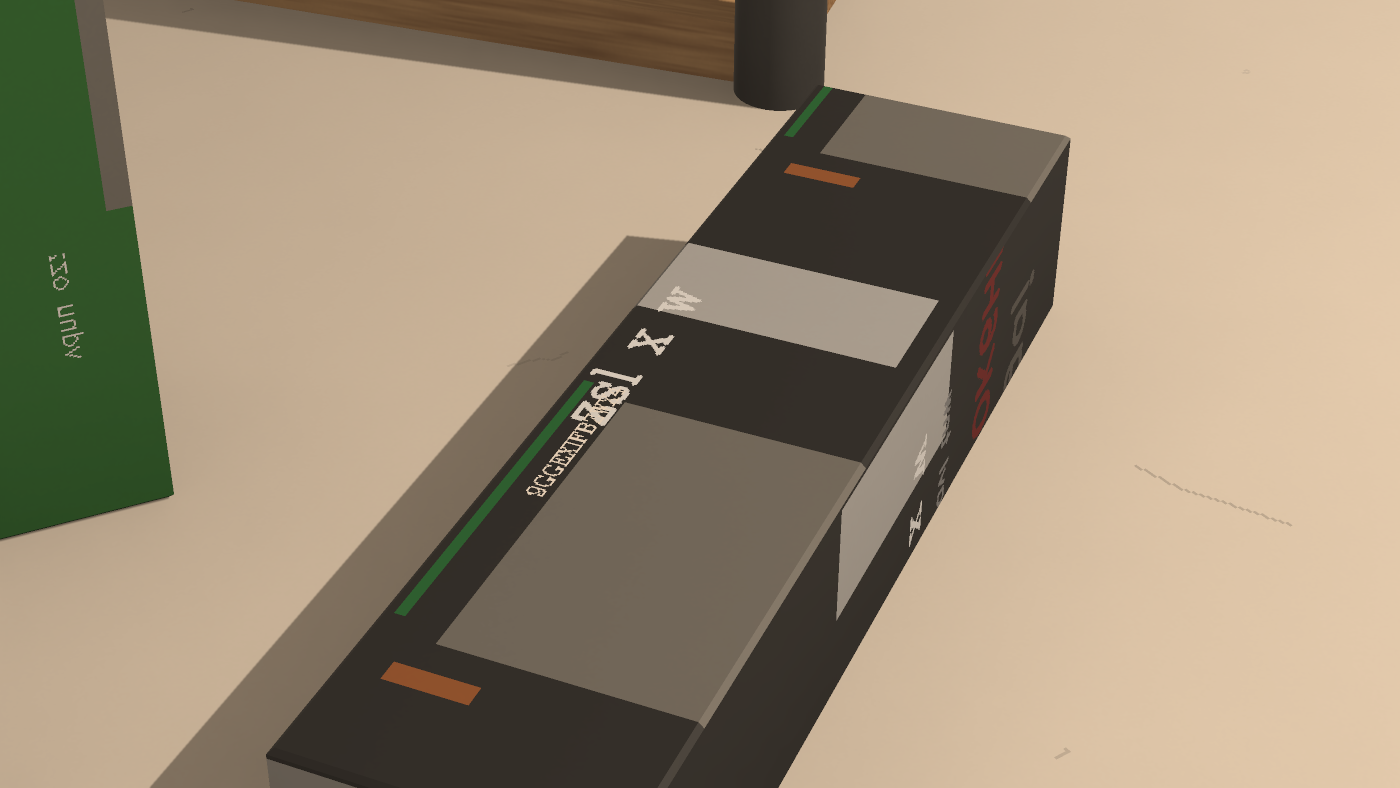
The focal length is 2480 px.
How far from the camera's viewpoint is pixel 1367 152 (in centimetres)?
50.6

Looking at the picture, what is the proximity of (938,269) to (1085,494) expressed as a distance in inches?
1.82

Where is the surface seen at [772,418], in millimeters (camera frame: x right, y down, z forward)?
(11, 4, 365)

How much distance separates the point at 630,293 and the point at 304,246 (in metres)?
0.065

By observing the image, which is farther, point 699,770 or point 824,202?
point 824,202

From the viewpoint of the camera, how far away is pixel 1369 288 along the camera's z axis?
0.464 m

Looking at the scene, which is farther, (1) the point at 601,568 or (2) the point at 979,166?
(2) the point at 979,166

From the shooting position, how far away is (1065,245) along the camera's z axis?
1.560 ft

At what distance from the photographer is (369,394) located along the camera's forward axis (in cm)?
43.3

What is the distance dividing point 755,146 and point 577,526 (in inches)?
7.02

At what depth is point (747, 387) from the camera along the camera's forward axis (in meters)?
0.372

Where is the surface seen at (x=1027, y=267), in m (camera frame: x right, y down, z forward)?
(0.057, -0.022, 0.428)

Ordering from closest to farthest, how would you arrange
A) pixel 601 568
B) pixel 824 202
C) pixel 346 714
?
pixel 346 714 → pixel 601 568 → pixel 824 202

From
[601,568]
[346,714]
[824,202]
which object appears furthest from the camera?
[824,202]

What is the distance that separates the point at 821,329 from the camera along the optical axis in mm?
385

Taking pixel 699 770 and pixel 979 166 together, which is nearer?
pixel 699 770

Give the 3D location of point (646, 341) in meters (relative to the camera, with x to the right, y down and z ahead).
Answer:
(-0.008, -0.008, 0.382)

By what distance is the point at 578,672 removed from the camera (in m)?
0.319

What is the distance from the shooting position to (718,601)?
0.331 metres

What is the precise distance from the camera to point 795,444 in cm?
36.0

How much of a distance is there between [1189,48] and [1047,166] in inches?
5.14

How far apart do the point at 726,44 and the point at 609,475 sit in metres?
0.192
